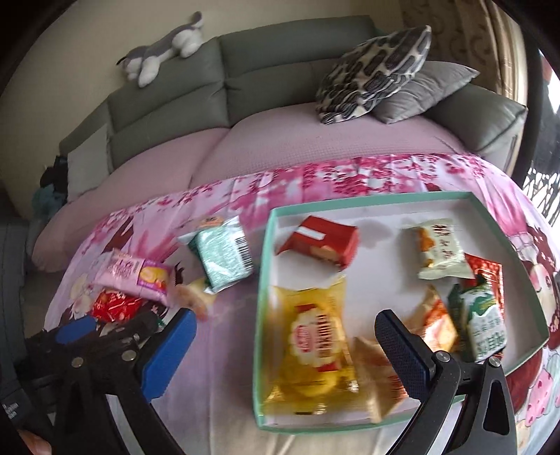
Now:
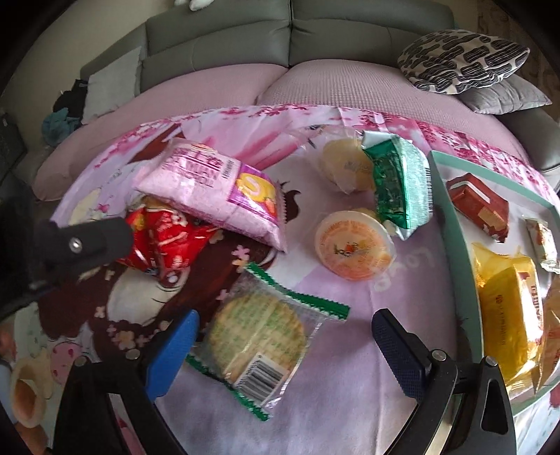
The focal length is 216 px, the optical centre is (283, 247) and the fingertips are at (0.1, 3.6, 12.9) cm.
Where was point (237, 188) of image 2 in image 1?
[140, 277]
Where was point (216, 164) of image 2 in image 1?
[130, 266]
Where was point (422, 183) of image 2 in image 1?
[227, 253]
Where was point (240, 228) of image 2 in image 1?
[147, 297]
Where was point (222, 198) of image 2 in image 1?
[134, 284]
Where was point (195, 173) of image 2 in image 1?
[121, 272]
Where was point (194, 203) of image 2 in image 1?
[123, 288]
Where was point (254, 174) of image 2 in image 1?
[151, 266]
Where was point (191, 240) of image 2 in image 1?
[127, 305]
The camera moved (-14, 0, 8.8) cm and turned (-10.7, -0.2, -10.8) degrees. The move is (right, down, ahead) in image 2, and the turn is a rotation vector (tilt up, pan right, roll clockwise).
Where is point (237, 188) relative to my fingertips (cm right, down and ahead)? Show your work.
Match in image 1: (140, 277)
Lens distortion: too large to triangulate
Estimated depth ≈ 12.4 cm
Right of the camera ≈ -2.8 cm
Down from the camera ≈ -3.5 cm
From the fingertips = (right, down, depth) − fingertips = (-2.8, -3.5, 12.4) − (0.1, 3.6, 12.9) = (-2.9, -7.1, -0.5) cm
Between the fingers? no
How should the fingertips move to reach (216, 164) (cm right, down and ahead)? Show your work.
Match in image 1: (130, 266)
Lens distortion: too large to triangulate
Estimated depth ≈ 12.1 cm
Right of the camera ≈ -4.1 cm
Down from the camera ≈ -5.1 cm
From the fingertips = (right, down, depth) − fingertips = (-4.1, -5.1, 12.1) − (0.1, 3.6, 12.9) = (-4.2, -8.7, -0.8) cm
Between the fingers? no
